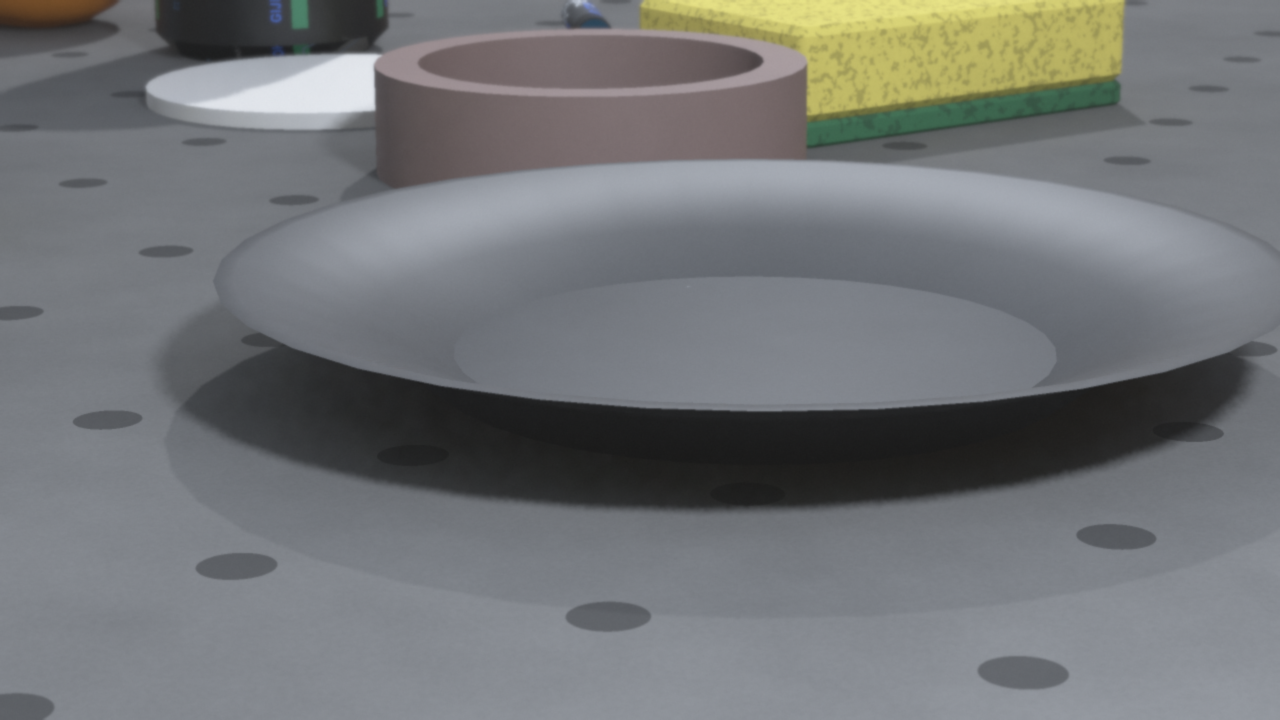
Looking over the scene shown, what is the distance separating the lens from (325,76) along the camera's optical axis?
702 millimetres

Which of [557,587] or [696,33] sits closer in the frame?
[557,587]

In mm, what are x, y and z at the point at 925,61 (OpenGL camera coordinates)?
(67, 70, -639)

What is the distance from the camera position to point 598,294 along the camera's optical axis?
0.474 meters

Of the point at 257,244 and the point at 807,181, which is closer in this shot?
the point at 257,244

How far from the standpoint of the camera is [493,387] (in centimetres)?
36.5

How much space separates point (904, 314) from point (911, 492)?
0.085 meters

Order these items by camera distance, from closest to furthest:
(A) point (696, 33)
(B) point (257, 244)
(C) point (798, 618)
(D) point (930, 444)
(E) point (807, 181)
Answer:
(C) point (798, 618)
(D) point (930, 444)
(B) point (257, 244)
(E) point (807, 181)
(A) point (696, 33)

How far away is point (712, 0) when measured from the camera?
662 mm

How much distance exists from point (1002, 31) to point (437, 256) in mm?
225

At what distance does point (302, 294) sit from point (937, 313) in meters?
0.107

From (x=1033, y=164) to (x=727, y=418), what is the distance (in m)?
0.255

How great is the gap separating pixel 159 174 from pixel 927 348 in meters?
0.225

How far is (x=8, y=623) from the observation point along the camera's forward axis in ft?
1.085

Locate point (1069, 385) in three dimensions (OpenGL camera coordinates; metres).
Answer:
(0.057, -0.003, -0.365)

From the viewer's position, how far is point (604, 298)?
0.471m

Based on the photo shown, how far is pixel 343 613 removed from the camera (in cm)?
33.4

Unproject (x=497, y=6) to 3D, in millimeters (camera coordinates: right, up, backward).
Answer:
(-45, 111, -858)

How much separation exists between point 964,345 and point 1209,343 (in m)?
0.058

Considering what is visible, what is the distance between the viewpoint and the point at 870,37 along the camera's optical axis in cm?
62.7

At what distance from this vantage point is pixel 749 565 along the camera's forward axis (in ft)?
1.148

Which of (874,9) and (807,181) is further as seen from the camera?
(874,9)

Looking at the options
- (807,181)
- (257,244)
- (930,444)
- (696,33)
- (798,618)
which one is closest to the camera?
(798,618)
